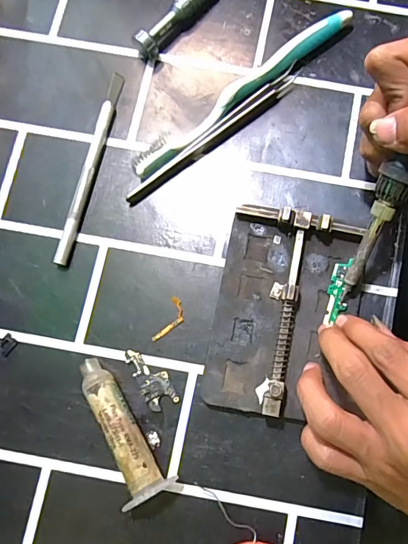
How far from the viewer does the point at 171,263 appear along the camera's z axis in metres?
0.30

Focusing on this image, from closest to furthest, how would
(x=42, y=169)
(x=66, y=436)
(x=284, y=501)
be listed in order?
(x=284, y=501) < (x=66, y=436) < (x=42, y=169)

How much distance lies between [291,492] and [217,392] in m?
0.07

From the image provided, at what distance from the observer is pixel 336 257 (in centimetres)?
27.2

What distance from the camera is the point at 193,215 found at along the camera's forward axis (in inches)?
11.88

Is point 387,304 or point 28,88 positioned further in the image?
point 28,88

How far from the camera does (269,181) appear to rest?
0.30 m

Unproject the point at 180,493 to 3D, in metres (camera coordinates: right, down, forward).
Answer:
(-0.012, 0.134, 0.265)

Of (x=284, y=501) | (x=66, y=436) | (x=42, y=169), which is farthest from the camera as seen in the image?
(x=42, y=169)

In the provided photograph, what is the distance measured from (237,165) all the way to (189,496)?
21.4cm

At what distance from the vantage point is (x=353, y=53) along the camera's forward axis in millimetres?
309

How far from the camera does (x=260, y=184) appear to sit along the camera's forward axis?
29.9cm

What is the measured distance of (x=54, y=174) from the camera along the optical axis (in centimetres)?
32.6

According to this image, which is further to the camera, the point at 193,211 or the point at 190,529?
the point at 193,211

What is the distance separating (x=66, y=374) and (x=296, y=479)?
15.7 centimetres

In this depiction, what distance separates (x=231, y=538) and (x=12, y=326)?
0.19m

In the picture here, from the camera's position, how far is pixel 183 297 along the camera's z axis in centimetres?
29.0

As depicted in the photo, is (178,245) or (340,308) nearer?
(340,308)

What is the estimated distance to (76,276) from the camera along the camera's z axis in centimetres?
30.8

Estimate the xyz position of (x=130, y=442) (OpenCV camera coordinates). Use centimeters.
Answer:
(-3.9, 9.9, 25.9)

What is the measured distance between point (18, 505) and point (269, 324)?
184 mm

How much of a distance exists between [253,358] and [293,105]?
0.18 metres

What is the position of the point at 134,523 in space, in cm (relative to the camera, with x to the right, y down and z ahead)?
(-3.8, 15.0, 26.6)
